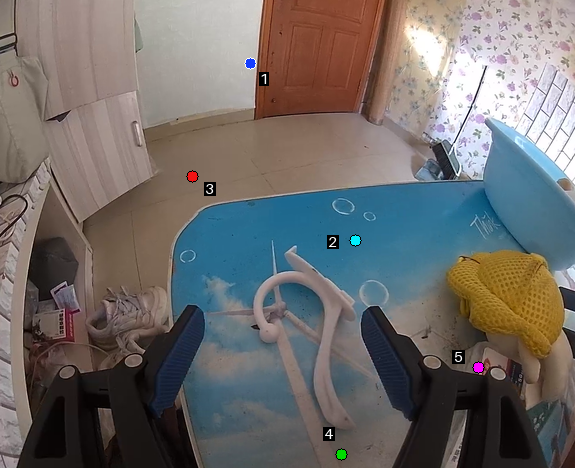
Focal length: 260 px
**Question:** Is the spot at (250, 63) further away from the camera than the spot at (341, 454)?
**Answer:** yes

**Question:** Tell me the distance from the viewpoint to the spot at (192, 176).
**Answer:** approximately 106.6 centimetres

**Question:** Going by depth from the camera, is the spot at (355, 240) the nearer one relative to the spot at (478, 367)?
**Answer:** no

